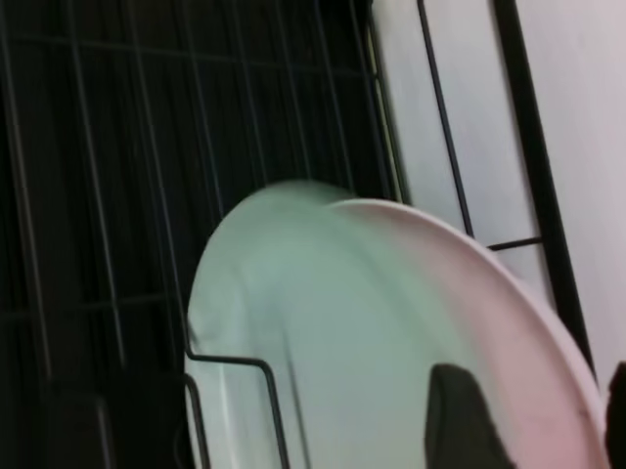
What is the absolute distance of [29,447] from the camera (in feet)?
0.880

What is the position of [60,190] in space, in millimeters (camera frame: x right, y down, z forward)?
(-118, -30, 292)

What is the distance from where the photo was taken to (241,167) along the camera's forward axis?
345mm

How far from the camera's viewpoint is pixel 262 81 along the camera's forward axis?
360 millimetres

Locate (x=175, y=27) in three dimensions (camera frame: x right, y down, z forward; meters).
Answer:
(-0.071, -0.126, 0.336)

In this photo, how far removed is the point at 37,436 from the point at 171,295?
3.52 inches

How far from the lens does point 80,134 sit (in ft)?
0.990

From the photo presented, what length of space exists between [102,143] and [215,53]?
0.089 meters

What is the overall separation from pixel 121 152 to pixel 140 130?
17 mm

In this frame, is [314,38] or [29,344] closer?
[29,344]

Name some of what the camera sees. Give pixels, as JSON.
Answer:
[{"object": "blue-green plate", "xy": [294, 322]}]

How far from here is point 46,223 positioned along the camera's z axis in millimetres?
286

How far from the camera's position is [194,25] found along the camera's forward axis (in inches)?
13.47

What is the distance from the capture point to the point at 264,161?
35.3 centimetres

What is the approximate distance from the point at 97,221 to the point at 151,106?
2.80 inches

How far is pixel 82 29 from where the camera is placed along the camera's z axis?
30.9 centimetres
